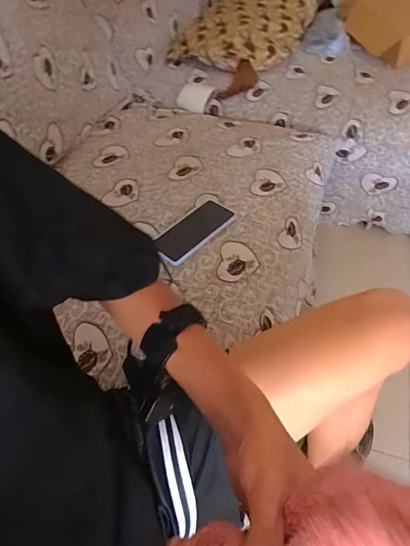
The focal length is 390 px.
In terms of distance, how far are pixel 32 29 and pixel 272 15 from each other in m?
0.812

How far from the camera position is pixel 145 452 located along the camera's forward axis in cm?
44.0

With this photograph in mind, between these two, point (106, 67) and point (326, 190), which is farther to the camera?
point (326, 190)

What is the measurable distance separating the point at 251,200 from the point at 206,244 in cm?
14.8

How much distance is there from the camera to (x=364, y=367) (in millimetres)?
432

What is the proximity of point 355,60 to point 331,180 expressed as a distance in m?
0.377

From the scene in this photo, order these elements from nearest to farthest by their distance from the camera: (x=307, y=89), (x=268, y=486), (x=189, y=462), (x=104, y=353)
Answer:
(x=268, y=486), (x=189, y=462), (x=104, y=353), (x=307, y=89)

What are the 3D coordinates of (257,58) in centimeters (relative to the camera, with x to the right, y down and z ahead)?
(16.2, -65.7, 120.5)

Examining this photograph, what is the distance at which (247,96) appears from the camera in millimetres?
1124

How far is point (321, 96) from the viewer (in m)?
1.077

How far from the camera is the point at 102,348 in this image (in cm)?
61.8

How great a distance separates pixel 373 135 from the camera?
3.339ft

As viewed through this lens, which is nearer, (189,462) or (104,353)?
(189,462)

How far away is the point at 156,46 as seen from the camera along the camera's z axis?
3.975 ft

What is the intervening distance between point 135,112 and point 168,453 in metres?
0.924

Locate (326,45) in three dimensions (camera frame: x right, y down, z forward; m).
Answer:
(0.389, -0.728, 1.259)

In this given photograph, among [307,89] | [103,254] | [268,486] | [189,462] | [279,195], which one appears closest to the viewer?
[268,486]

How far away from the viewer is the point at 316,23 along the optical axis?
1.337 metres

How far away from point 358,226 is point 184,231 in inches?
29.40

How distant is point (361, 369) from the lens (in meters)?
0.432

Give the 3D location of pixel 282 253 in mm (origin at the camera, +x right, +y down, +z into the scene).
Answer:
(140, -35, 716)

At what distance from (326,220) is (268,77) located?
1.545 feet

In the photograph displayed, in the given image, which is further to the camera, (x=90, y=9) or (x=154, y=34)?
(x=154, y=34)
